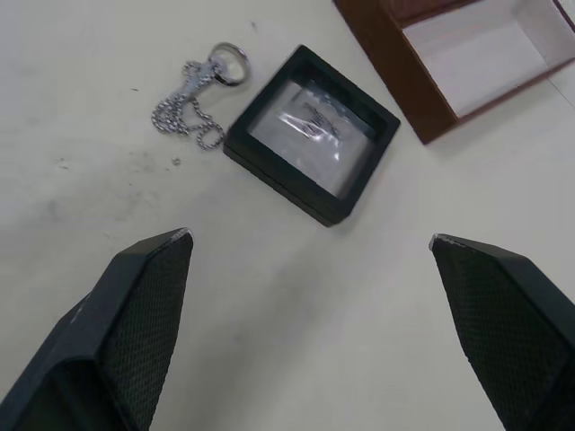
Please tell me the depth of pixel x=449, y=115 as seen from the camera. Reply in plain English.
Roughly 18.6 centimeters.
I want to know how far pixel x=260, y=27 is from the camera. Reply in plain English.
Estimated at 19.4 centimeters.
Depth of pixel x=66, y=170 from the viewer? Reply in plain English.
Depth: 14.4 centimeters.
What distance is there between pixel x=66, y=170 and pixel x=260, y=27? Reply in plain English.
12.5 centimeters
